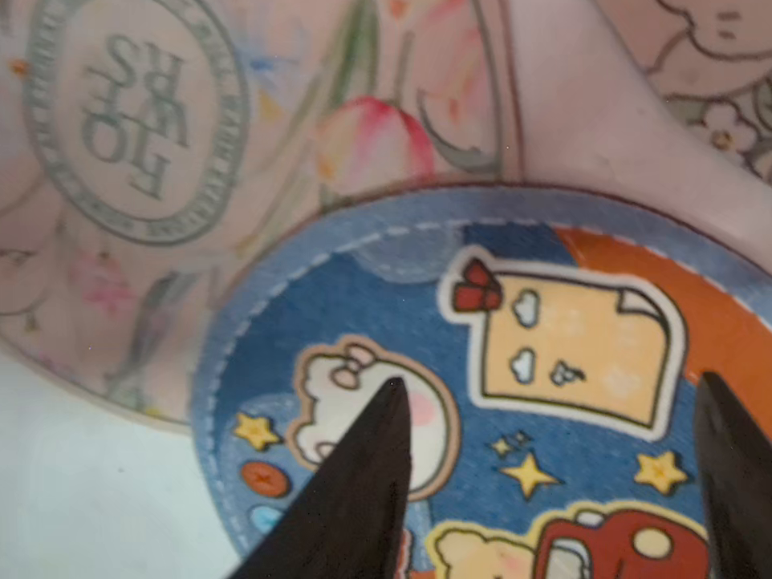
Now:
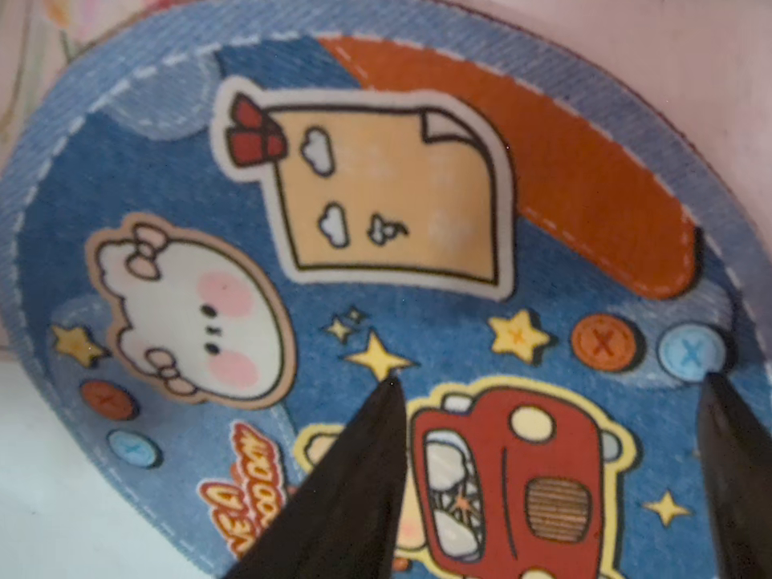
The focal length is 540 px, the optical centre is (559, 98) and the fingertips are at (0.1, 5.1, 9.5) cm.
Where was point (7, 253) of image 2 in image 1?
[222, 350]
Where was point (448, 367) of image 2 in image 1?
[590, 488]
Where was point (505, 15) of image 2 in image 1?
[708, 230]
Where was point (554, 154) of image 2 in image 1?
[724, 336]
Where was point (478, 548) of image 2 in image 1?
out of view
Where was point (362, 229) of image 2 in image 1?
[546, 371]
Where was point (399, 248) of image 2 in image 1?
[574, 389]
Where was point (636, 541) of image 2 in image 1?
out of view
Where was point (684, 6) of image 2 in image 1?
out of view
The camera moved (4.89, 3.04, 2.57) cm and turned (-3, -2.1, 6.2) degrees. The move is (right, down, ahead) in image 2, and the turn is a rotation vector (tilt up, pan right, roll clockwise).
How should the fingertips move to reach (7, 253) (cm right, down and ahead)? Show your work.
Match in image 1: (222, 350)
Lens distortion: small
Corrected for the turn = (222, 350) rotated by (3, 2.1, -6.2) degrees = (283, 344)
Disparity in x = 283 - 7 = 276 px
Pixels from centre = 283 - 559 = -276 px
Depth = (focal length * move right - pixels from centre * move ahead) / disparity = (540 * 4.89 - (-276) * 2.57) / 276 = (2640.6 - (-709.32)) / 276 = 3349.92 / 276 = 12.1 cm
Right of the camera: about -12.4 cm
Down from the camera: about 3.3 cm
From the fingertips = (right, down, depth) - fingertips = (-12.4, 3.3, 12.1) - (0.1, 5.1, 9.5) = (-12.5, -1.8, 2.6) cm
Would the fingertips close on that exact spot? no
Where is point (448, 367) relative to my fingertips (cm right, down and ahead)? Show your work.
Match in image 1: (590, 488)
Lens distortion: small
Corrected for the turn = (590, 488) rotated by (3, 2.1, -6.2) degrees = (648, 442)
Disparity in x = 648 - 448 = 200 px
Pixels from centre = 648 - 559 = 89 px
Depth = (focal length * move right - pixels from centre * move ahead) / disparity = (540 * 4.89 - 89 * 2.57) / 200 = (2640.6 - 228.73) / 200 = 2411.87 / 200 = 12.1 cm
Right of the camera: about -2.5 cm
Down from the camera: about 5.6 cm
From the fingertips = (right, down, depth) - fingertips = (-2.5, 5.6, 12.1) - (0.1, 5.1, 9.5) = (-2.6, 0.5, 2.6) cm
Would the fingertips close on that exact spot? no
